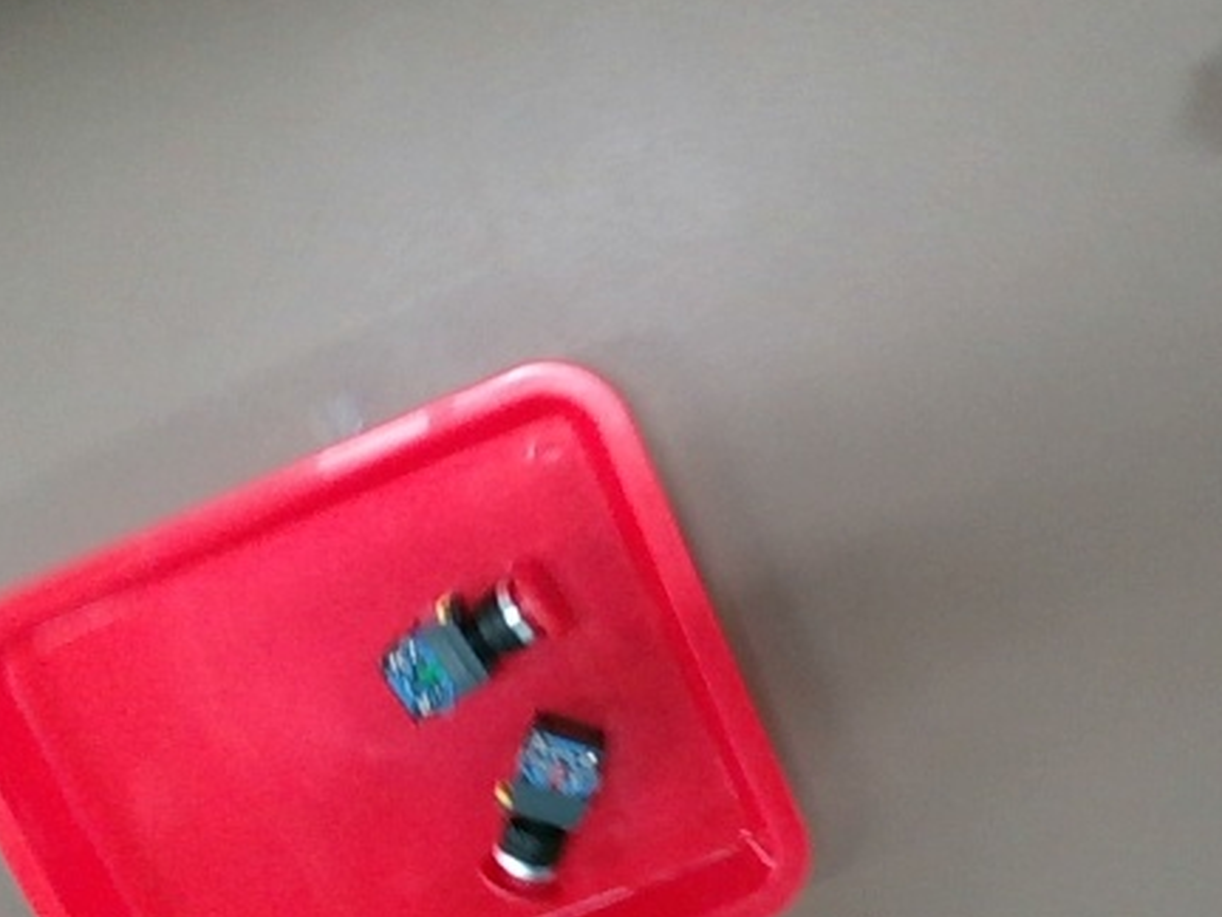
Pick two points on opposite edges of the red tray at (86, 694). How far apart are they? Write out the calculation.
Physical size ~ 33.1 cm
Opposite edges: (30, 904), (715, 613)
Size in pixels = sqrt((715 - 30)**2 + (904 - 613)**2) = 744 px
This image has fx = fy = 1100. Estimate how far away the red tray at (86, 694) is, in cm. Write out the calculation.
Depth = focal length * physical size / size in pixels = 1100 * 33.1 / 744 = 48.9 cm
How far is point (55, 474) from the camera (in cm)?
48.4
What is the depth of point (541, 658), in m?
0.491
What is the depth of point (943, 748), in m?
0.493
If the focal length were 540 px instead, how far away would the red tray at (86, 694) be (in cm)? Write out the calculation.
Depth = focal length * physical size / size in pixels = 540 * 33.1 / 744 = 24.0 cm
